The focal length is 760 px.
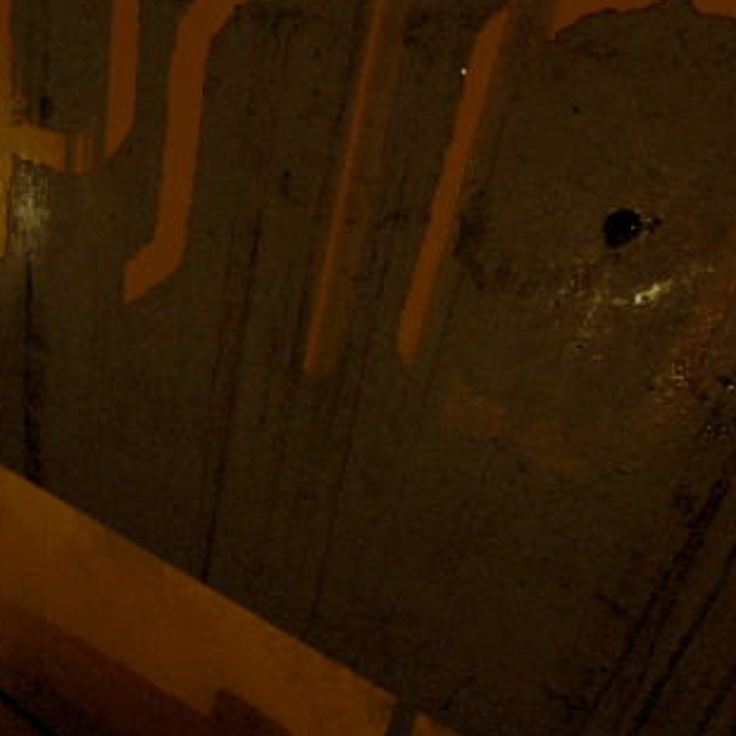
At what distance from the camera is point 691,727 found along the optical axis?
144 centimetres

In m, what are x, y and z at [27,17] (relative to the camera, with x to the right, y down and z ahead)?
(-0.84, -0.84, 1.93)

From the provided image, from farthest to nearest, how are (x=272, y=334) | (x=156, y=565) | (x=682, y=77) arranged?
(x=156, y=565) → (x=272, y=334) → (x=682, y=77)

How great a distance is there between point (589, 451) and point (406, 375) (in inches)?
14.6

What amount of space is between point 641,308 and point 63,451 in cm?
158

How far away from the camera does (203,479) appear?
6.28 feet

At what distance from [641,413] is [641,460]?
8 centimetres

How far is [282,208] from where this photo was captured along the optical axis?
1677 millimetres

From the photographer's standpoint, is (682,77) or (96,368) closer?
(682,77)

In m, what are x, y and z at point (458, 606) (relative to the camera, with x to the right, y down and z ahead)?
(0.19, 0.51, 1.62)

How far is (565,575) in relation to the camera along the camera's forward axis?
4.95ft

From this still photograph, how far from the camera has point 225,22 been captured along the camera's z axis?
167 cm

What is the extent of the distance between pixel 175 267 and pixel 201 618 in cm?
94

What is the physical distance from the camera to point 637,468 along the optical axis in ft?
4.68

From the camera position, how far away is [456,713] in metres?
1.67

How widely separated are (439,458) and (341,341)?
0.32 m

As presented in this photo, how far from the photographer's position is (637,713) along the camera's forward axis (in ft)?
4.86

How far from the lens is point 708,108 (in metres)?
1.32

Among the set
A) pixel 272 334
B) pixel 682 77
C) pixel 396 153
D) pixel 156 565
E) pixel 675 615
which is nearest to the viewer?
pixel 682 77

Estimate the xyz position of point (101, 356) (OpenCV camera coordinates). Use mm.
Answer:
(-723, -33, 2014)

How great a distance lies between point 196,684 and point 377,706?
0.61 m

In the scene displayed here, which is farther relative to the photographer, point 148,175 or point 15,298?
point 15,298
